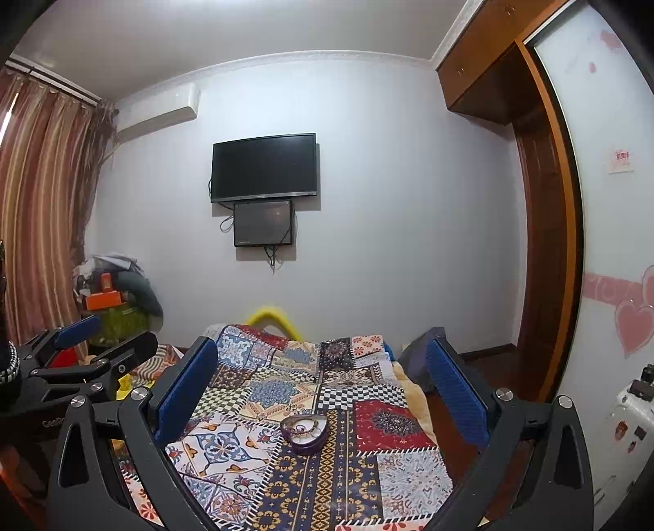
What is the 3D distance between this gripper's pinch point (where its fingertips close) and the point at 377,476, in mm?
359

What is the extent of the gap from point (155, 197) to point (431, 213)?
2093mm

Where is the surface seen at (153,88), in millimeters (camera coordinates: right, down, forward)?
(-1560, -1721, 1517)

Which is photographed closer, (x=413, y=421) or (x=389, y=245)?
(x=413, y=421)

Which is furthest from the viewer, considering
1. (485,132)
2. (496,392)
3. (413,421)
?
(485,132)

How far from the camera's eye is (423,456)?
13.33 inches

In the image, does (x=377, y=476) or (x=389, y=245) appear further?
(x=389, y=245)

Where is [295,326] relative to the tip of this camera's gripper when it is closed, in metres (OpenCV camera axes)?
(-0.158, 0.357, 1.593)

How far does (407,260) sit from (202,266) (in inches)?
57.17

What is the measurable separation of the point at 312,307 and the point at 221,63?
221.9cm

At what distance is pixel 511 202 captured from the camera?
1606 millimetres

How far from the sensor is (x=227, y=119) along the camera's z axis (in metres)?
1.59

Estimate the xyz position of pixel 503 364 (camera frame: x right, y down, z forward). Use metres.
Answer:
(1.531, 0.783, 1.561)

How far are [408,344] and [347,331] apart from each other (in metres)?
0.48

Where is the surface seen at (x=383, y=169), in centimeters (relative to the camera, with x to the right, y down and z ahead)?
(45.0, -69.8, 160.9)

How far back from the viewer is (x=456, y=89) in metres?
1.31

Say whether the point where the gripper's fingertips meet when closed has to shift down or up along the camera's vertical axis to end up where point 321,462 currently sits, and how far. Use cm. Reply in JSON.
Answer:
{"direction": "down", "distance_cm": 30.7}

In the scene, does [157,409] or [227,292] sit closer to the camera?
[157,409]

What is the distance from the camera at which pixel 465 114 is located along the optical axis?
1.54 m

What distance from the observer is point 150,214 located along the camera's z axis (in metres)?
1.66

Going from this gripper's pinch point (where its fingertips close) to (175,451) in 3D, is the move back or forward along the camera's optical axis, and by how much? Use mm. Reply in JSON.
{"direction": "forward", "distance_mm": 184}

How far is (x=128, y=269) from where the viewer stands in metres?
1.52

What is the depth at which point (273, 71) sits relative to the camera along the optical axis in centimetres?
154.0

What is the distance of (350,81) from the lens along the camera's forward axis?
154.2 cm

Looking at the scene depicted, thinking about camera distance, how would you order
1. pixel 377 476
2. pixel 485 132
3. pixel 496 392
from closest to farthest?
pixel 496 392 < pixel 377 476 < pixel 485 132

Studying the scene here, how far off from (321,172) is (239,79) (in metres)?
1.11

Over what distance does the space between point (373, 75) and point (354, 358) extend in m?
2.01
